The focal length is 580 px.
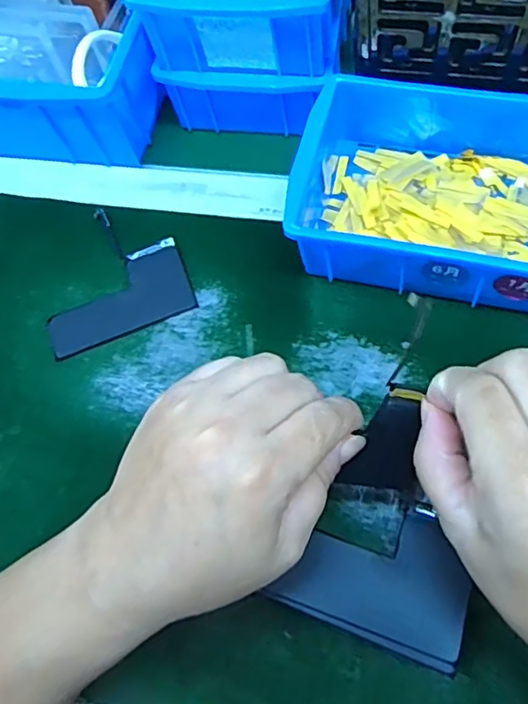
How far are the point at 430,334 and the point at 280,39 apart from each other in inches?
8.57

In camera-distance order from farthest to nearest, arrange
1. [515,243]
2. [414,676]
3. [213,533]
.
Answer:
[515,243] → [414,676] → [213,533]

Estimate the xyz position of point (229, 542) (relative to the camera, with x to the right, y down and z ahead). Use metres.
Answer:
(-0.011, 0.064, 0.210)

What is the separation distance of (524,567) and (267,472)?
0.294ft

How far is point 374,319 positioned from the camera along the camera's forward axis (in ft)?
1.227

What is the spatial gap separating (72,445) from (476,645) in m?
0.249

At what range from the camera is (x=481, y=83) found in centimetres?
36.2

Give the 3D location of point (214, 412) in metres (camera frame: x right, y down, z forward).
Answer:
(-0.017, 0.021, 0.219)

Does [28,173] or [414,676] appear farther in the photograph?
[28,173]

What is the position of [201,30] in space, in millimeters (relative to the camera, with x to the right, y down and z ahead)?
(-42, -215, 368)

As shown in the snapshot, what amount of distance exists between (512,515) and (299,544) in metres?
0.081

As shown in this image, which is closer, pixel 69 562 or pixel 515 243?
pixel 69 562

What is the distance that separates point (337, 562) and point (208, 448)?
0.119m

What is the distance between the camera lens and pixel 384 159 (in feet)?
1.335

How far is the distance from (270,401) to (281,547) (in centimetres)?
5.3

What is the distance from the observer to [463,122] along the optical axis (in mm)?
389

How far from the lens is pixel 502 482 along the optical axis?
0.187 m

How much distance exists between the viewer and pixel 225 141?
50.2 centimetres

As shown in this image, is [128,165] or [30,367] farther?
[128,165]

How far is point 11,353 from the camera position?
40.0 cm

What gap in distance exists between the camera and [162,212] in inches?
16.71

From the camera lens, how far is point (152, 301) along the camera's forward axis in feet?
1.321

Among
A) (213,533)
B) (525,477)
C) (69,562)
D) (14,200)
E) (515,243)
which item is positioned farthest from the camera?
(14,200)
